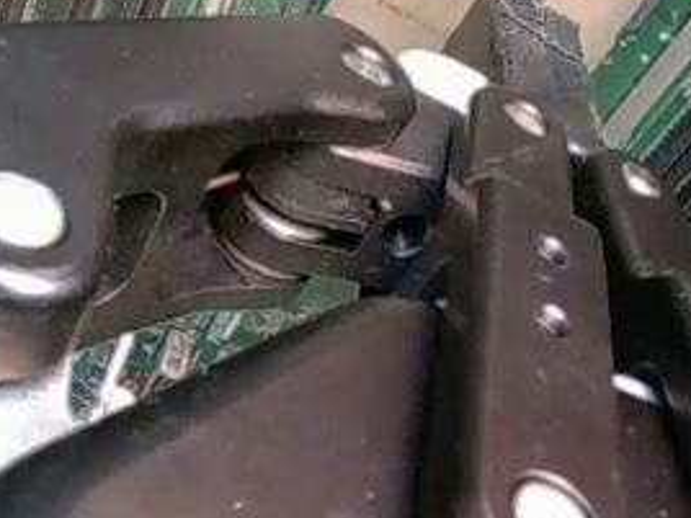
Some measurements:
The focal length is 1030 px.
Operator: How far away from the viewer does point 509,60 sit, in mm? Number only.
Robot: 128
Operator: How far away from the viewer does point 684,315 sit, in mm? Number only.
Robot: 89
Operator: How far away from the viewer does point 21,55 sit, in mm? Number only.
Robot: 82
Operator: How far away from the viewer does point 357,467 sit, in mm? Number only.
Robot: 66
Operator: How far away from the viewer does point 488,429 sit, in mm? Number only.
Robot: 64
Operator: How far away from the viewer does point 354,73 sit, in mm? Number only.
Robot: 104
